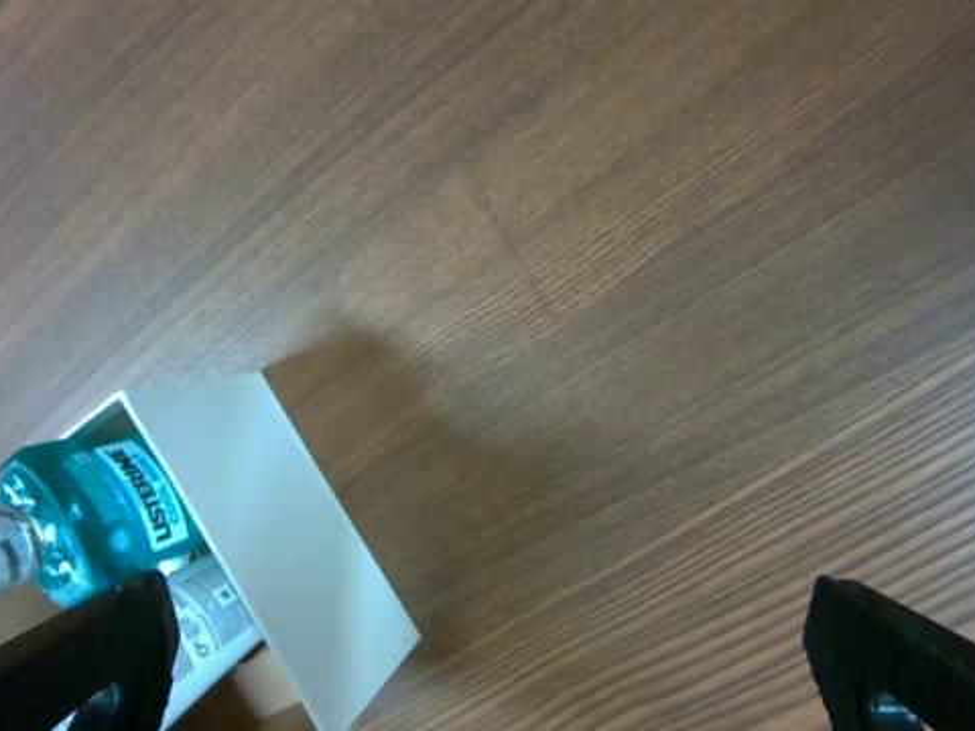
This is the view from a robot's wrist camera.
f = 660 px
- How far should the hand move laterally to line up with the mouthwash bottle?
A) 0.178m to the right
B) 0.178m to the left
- B
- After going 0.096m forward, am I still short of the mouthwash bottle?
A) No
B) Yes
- B
